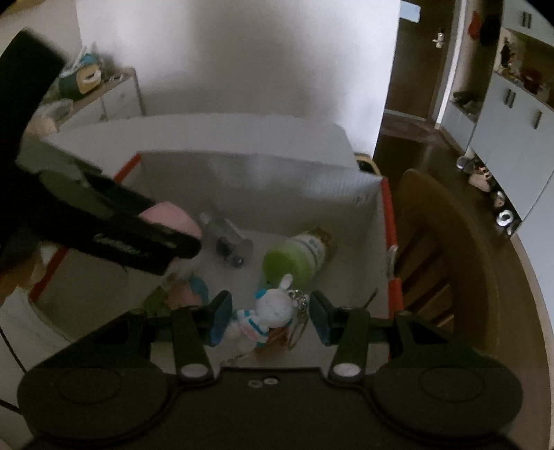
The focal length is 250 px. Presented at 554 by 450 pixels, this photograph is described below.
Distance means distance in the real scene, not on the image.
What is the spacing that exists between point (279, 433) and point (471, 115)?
2.548m

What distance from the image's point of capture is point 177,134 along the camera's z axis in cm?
48.2

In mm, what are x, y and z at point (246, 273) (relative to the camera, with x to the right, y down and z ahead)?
(-26, 36, 270)

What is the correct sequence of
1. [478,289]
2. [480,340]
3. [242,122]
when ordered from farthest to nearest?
[242,122]
[478,289]
[480,340]

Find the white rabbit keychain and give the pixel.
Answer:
(273, 307)

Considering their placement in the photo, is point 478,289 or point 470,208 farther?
point 470,208

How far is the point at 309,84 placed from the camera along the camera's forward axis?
39.06 inches

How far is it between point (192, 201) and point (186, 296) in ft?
0.393

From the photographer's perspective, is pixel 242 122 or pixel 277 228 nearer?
pixel 277 228

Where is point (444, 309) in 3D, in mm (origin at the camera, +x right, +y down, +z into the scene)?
(249, 100, 304)

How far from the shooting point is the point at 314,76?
0.961 metres

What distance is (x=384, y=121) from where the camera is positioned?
6.687 feet

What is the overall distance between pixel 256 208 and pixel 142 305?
160 millimetres

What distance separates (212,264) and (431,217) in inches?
12.88

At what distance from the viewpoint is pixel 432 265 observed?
0.353 meters

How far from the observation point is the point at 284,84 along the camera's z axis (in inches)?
39.65

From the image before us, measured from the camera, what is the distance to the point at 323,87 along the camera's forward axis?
998 millimetres

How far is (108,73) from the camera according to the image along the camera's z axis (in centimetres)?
93.3
